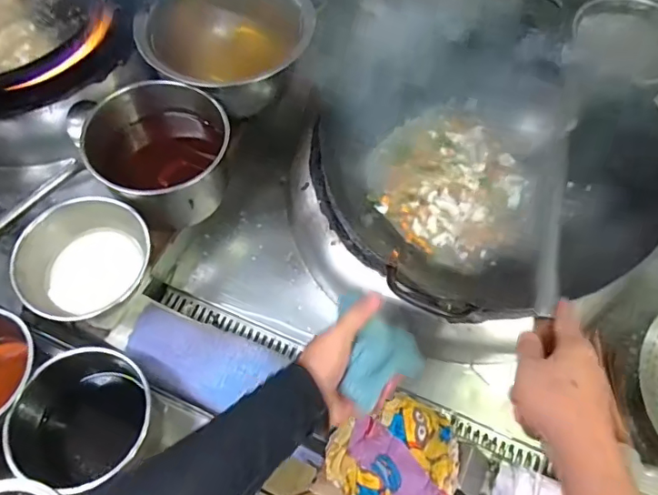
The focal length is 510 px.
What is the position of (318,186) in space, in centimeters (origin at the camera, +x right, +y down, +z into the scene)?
(-1.6, -9.1, 75.6)

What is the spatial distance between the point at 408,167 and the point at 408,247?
142 mm

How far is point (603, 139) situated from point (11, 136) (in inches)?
38.60

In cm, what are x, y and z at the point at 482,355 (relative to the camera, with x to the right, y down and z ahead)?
(22.2, 15.6, 75.4)

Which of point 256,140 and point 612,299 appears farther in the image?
point 256,140

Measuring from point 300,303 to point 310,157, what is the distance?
22.1 centimetres

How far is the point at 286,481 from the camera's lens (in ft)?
4.243

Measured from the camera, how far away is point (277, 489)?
50.53 inches

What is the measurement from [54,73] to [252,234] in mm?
440

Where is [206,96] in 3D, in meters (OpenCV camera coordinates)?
(-0.174, -0.214, 0.721)

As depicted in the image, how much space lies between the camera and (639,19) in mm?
862

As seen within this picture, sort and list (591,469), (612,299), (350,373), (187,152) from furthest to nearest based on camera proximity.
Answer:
(187,152)
(612,299)
(350,373)
(591,469)

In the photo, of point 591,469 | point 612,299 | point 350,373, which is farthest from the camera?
point 612,299

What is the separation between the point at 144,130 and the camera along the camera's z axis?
774 mm

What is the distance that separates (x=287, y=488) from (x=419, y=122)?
0.971 metres

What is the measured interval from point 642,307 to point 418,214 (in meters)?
0.366

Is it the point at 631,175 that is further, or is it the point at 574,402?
the point at 631,175

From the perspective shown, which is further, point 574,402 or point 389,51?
point 389,51

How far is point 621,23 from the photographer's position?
857 mm

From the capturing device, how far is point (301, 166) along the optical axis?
0.782 meters

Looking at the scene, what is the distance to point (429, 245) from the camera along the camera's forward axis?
677 millimetres

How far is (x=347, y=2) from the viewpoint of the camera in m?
0.718

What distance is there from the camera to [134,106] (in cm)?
74.5
